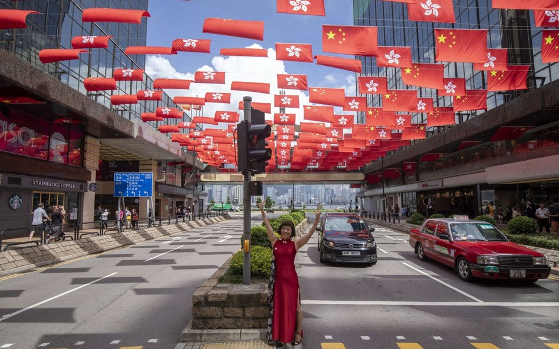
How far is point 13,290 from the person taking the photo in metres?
7.75

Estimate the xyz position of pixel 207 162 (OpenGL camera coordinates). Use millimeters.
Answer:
(-8510, 1471, -36312)

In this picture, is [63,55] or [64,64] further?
[64,64]

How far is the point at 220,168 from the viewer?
52.8 m

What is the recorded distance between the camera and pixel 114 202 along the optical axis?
33875mm

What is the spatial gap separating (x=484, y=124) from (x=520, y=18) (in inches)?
296

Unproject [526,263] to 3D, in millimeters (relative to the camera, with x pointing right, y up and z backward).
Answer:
(6067, -2189, -7516)

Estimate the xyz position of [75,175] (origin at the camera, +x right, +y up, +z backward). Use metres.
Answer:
(-13.64, -0.08, -20.47)

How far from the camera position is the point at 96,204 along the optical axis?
33.2m

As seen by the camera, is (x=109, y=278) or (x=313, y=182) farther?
(x=313, y=182)

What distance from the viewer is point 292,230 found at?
452 cm

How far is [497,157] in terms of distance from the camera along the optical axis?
71.9 feet

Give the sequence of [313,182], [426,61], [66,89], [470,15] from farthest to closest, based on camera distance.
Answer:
[313,182] > [426,61] > [470,15] > [66,89]

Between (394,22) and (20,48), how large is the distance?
39.9 m

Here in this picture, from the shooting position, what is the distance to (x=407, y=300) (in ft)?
22.2

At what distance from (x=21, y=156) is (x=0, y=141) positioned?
1.47 metres

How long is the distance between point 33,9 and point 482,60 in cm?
2191

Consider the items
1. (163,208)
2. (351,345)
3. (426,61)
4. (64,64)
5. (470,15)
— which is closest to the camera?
(351,345)

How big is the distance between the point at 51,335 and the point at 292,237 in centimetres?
427

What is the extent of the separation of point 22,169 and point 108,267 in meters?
10.2

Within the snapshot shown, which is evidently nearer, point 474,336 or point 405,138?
point 474,336

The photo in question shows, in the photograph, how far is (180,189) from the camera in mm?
44156

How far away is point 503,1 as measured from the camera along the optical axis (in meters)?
7.52
